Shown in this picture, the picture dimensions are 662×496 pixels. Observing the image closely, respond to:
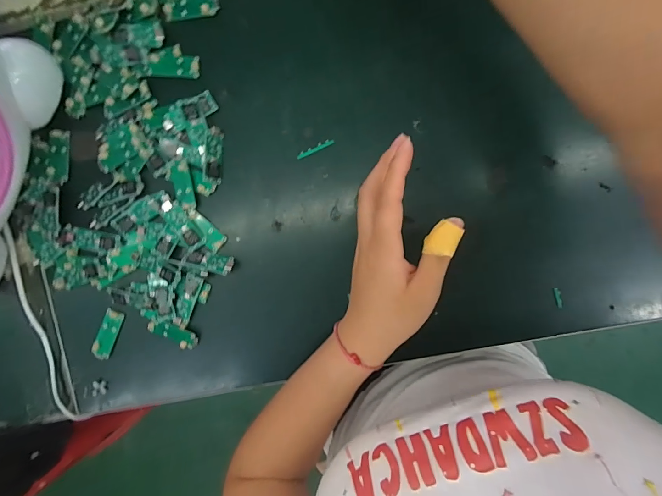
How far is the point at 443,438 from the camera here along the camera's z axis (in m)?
0.209

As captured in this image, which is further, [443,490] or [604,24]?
[604,24]

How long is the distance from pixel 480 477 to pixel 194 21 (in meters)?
0.426

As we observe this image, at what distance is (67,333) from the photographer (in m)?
0.358

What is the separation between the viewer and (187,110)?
31.2cm

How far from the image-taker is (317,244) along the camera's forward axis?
0.330m

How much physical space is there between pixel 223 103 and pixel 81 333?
292 millimetres

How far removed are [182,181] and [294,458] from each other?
268 mm

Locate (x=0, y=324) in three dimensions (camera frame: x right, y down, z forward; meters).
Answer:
(-0.355, 0.083, 0.359)

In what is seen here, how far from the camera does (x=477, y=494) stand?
0.180m

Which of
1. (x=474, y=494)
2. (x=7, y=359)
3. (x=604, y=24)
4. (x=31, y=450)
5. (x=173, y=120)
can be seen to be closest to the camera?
(x=474, y=494)

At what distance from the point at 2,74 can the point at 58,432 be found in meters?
0.709

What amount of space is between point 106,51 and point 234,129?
0.133 meters

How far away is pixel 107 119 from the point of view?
0.324 m

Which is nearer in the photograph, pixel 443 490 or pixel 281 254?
pixel 443 490

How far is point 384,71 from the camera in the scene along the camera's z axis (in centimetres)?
33.0

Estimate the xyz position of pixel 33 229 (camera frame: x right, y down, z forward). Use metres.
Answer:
(-0.298, -0.019, 0.334)

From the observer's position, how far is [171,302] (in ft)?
1.091

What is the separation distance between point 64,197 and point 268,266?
8.32 inches

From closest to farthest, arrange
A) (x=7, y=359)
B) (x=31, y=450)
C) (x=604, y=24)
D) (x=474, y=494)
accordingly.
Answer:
1. (x=474, y=494)
2. (x=604, y=24)
3. (x=7, y=359)
4. (x=31, y=450)

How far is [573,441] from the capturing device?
7.12 inches

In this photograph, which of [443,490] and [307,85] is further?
[307,85]

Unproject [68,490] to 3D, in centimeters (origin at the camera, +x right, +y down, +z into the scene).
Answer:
(-102.6, 94.9, 130.3)
